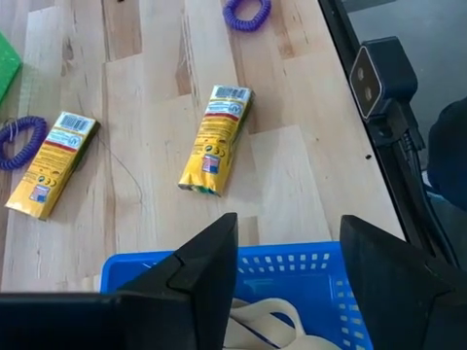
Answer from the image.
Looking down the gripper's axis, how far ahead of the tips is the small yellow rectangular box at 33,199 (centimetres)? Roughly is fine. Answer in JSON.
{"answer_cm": 14}
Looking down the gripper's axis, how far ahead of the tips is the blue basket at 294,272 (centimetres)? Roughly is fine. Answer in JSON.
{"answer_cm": 9}
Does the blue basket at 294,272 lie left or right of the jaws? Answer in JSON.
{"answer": "right"}
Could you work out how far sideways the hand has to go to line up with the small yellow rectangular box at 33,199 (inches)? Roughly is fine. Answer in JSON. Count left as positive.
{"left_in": 8}
